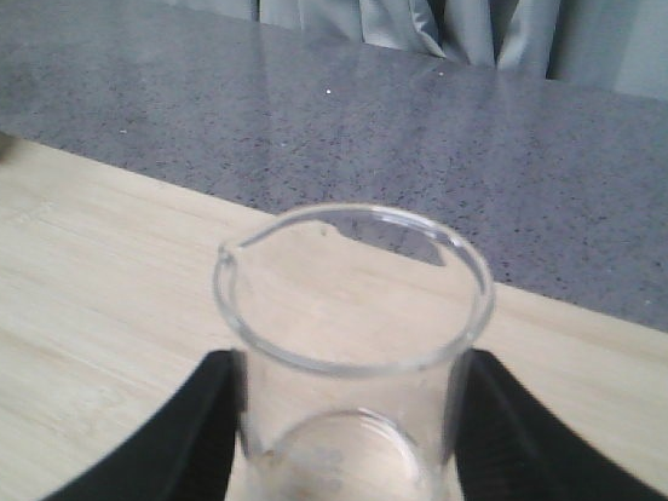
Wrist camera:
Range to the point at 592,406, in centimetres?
about 15.8 centimetres
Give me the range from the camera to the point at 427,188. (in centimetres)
about 30.2 centimetres
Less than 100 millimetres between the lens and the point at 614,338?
nope
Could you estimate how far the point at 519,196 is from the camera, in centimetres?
about 29.7 centimetres
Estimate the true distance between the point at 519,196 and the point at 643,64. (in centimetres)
about 24.2 centimetres
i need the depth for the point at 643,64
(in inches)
about 17.7 inches
